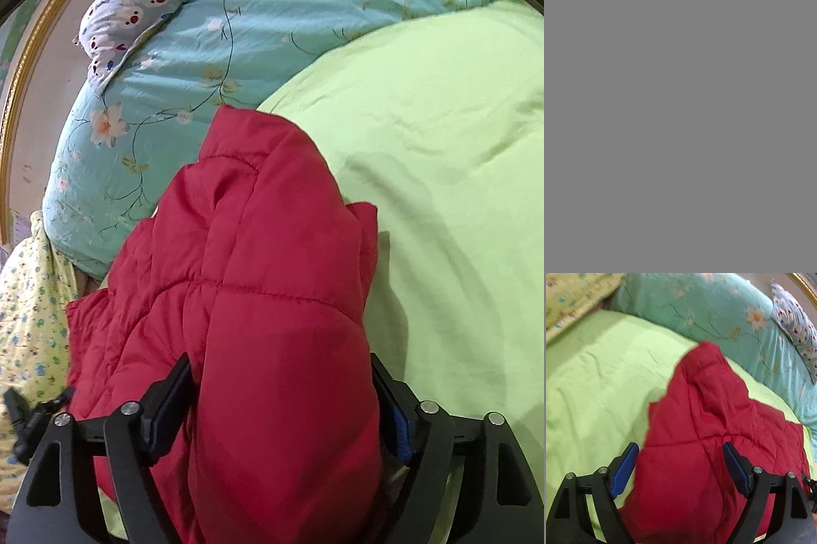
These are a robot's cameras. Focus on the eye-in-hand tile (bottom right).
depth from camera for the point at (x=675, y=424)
~131 mm
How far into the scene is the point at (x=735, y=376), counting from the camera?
~181 mm
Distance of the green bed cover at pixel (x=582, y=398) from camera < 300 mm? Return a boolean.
true
